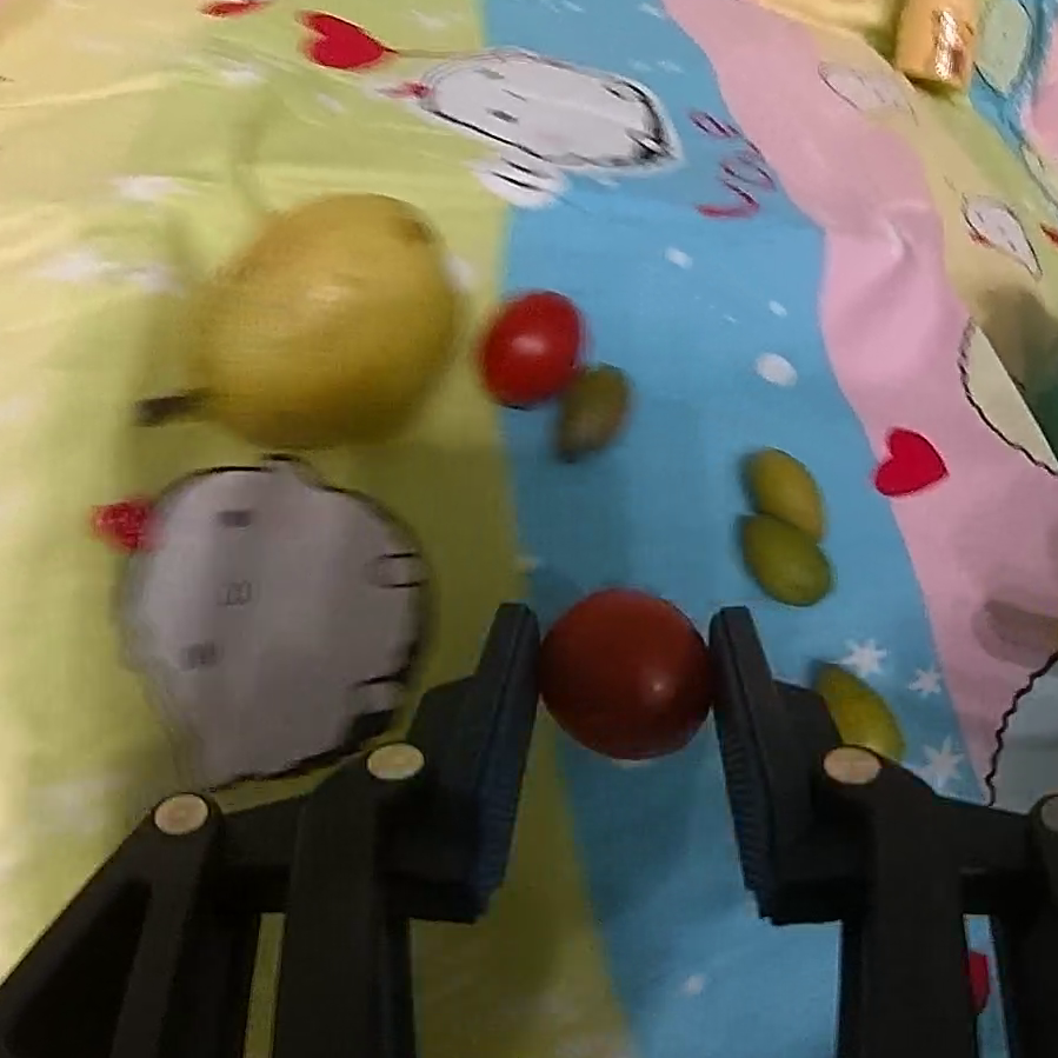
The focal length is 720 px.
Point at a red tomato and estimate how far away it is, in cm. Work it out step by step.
Location: (620, 666)
Edge pixels: (565, 613), (690, 738)
Size in the image = √((690 - 565)² + (738 - 613)²) = 177 px
Physical size ≈ 2.9 cm
Distance from the camera = focal length · physical size / size in the image = 720 · 2.9 / 177 = 11.8 cm
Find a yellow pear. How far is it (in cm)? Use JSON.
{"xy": [326, 332], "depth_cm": 13.6}
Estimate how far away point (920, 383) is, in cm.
24.9
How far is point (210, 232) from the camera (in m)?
0.156
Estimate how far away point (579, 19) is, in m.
0.335
